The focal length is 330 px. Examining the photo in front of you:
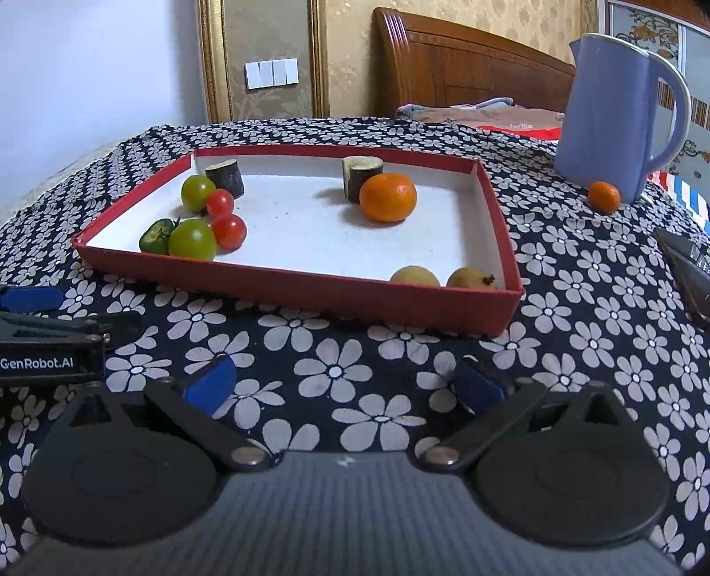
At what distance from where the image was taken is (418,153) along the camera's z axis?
294 mm

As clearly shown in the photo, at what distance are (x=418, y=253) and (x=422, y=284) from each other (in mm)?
77

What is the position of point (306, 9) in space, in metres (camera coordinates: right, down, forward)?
(-0.128, -0.896, 0.807)

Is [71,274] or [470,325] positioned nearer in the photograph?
[470,325]

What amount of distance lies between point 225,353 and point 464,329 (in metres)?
0.129

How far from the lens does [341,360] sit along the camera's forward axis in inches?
6.39

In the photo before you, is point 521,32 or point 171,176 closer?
point 171,176

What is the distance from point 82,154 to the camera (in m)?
0.751

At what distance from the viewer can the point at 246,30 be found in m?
0.771

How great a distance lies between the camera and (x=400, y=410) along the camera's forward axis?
135 mm

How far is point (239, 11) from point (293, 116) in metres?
0.424

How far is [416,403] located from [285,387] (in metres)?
0.061

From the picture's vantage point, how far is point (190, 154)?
1.093ft

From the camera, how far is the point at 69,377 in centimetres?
10.3

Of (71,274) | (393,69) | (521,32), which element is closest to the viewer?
(71,274)

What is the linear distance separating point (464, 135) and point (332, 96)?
769 millimetres

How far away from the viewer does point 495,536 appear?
3.5 centimetres

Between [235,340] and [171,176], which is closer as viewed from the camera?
[235,340]

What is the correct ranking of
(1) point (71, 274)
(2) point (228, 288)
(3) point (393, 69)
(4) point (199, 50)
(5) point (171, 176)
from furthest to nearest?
(3) point (393, 69) → (4) point (199, 50) → (5) point (171, 176) → (1) point (71, 274) → (2) point (228, 288)

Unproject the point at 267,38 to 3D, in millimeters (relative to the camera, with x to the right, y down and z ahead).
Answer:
(-246, -768, 816)

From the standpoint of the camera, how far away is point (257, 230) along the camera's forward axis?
257 mm

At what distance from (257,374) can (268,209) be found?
0.168m

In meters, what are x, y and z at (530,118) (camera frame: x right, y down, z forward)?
(0.831, -0.733, 1.182)
